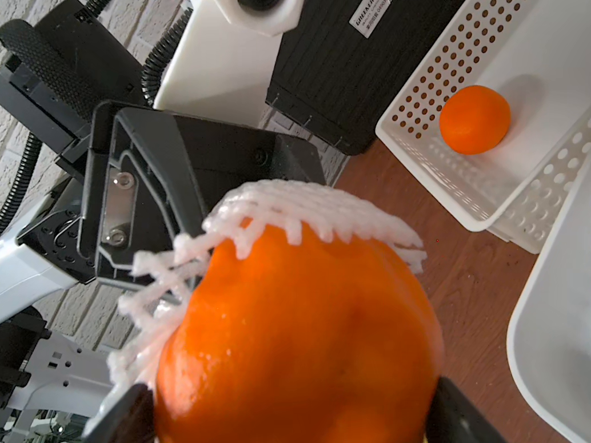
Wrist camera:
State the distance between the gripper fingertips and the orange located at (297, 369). Approx. 2.4 cm.
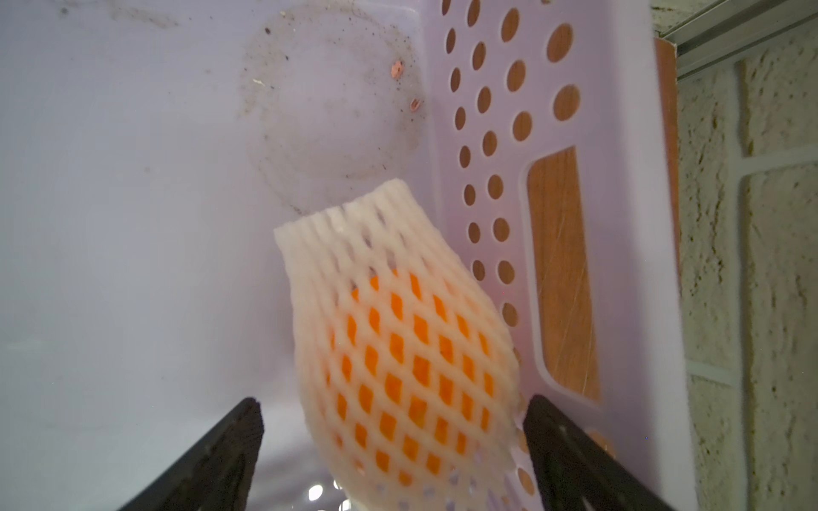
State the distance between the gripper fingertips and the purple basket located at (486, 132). Approx. 9.5 cm.
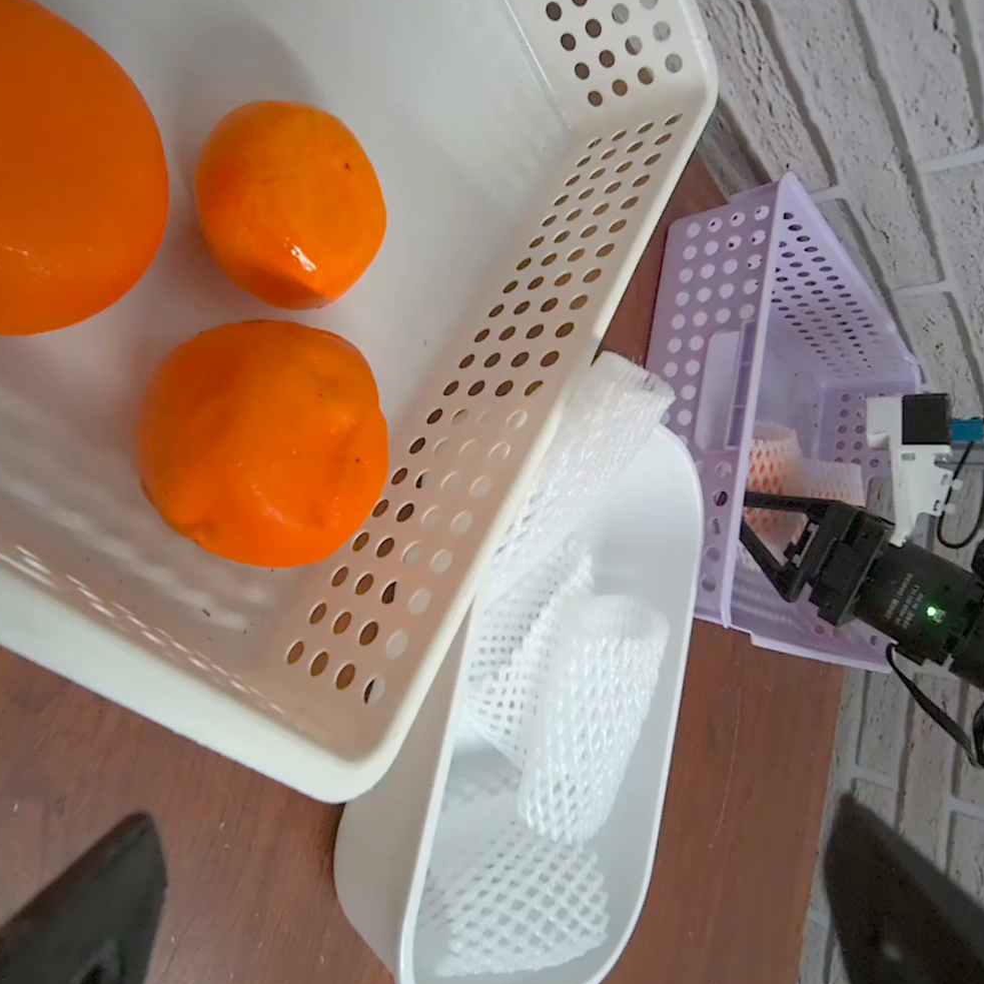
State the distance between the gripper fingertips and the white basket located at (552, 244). Approx. 25.8 cm.
